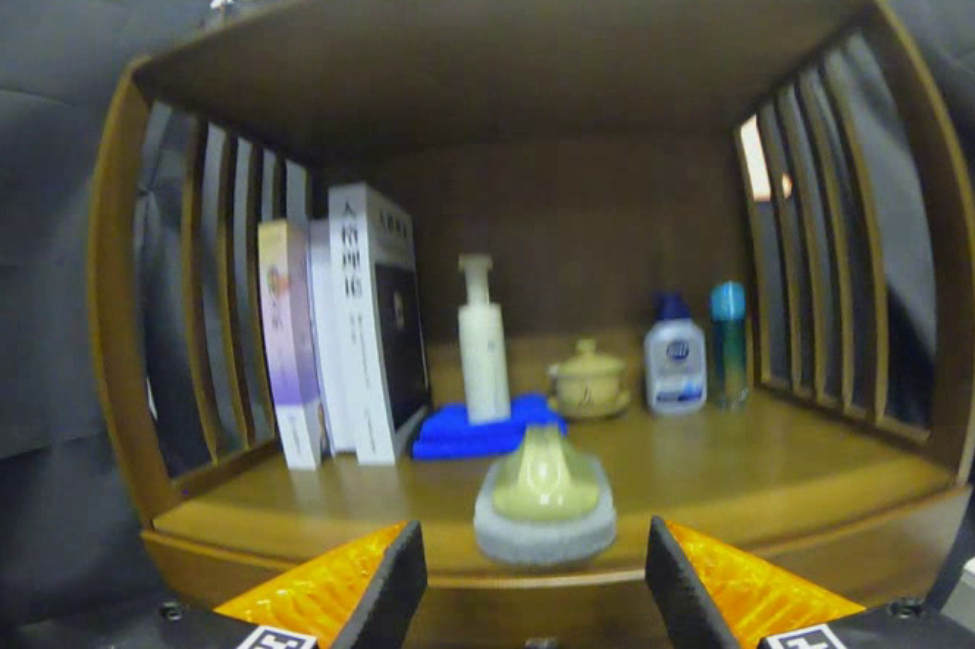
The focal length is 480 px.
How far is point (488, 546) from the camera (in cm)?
22.0
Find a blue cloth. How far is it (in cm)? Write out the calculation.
Location: (461, 433)
Edge pixels: (415, 437), (561, 419)
Size in pixels = √((561 − 415)² + (437 − 419)²) = 147 px
Actual size ≈ 12.7 cm
Depth = focal length × actual size ÷ size in pixels = 480 × 12.7 ÷ 147 = 41.5 cm
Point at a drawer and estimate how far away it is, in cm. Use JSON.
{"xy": [535, 629], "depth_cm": 19.5}
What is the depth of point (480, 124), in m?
0.48
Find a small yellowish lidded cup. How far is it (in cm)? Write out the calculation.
Location: (589, 379)
Edge pixels: (547, 383), (628, 374)
Size in pixels = √((628 − 547)² + (383 − 374)²) = 81 px
Actual size ≈ 8.1 cm
Depth = focal length × actual size ÷ size in pixels = 480 × 8.1 ÷ 81 = 48.0 cm
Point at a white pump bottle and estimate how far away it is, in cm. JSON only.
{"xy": [482, 342], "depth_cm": 45.8}
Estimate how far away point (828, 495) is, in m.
0.24
